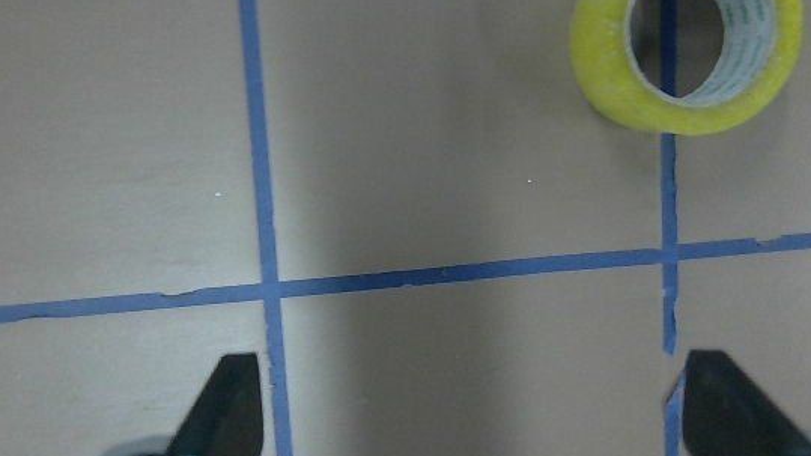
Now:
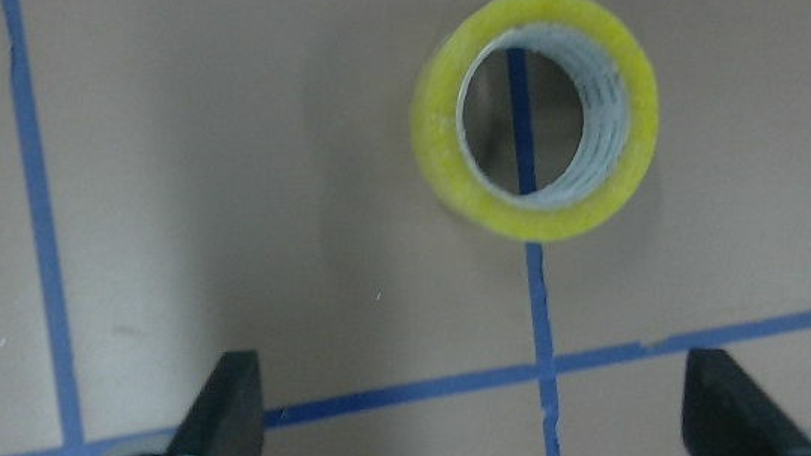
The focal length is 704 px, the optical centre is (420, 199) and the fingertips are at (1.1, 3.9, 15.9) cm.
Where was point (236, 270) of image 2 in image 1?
[410, 149]
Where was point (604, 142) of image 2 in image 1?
[747, 55]
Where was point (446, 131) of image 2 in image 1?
[615, 34]
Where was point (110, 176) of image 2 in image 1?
[313, 62]
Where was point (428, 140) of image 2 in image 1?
[598, 41]
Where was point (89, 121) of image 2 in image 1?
[299, 13]
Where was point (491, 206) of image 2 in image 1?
[647, 102]
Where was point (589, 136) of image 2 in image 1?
[729, 51]
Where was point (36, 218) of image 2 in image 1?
[251, 94]
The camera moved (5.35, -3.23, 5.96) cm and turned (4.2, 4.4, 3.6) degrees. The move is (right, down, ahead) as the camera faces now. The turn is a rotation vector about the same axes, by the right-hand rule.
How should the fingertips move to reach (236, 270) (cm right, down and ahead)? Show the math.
Match in image 1: (410, 149)
Lens distortion: small
Corrected for the turn = (410, 149) rotated by (-4.2, -4.4, -3.6) degrees = (354, 203)
Parallax in x = 354 − 236 = 118 px
Pixels from centre = 354 − 420 = -66 px
Depth = (focal length × move right − pixels from centre × move ahead) / parallax = (704 × 5.35 − (-66) × 5.96) / 118 = (3766.4 − (-393.36)) / 118 = 4159.76 / 118 = 35.3 cm
Right of the camera = (x − centre x) × depth / focal length = (236 − 420) × 35.3 / 704 = -9.2 cm
Down from the camera = (y − centre y) × depth / focal length = (270 − 199) × 35.3 / 704 = 3.6 cm
Offset = (right, down, depth) − fingertips = (-9.2, 3.6, 35.3) − (1.1, 3.9, 15.9) = (-10.3, -0.3, 19.4) cm
Would the fingertips close on that exact spot? no
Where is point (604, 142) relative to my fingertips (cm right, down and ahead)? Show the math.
Match in image 1: (747, 55)
Lens distortion: small
Corrected for the turn = (747, 55) rotated by (-4.2, -4.4, -3.6) degrees = (672, 94)
Parallax in x = 672 − 604 = 68 px
Pixels from centre = 672 − 420 = 252 px
Depth = (focal length × move right − pixels from centre × move ahead) / parallax = (704 × 5.35 − 252 × 5.96) / 68 = (3766.4 − 1501.92) / 68 = 2264.48 / 68 = 33.3 cm
Right of the camera = (x − centre x) × depth / focal length = (604 − 420) × 33.3 / 704 = 8.7 cm
Down from the camera = (y − centre y) × depth / focal length = (142 − 199) × 33.3 / 704 = -2.7 cm
Offset = (right, down, depth) − fingertips = (8.7, -2.7, 33.3) − (1.1, 3.9, 15.9) = (7.6, -6.6, 17.4) cm
Would the fingertips close on that exact spot? no
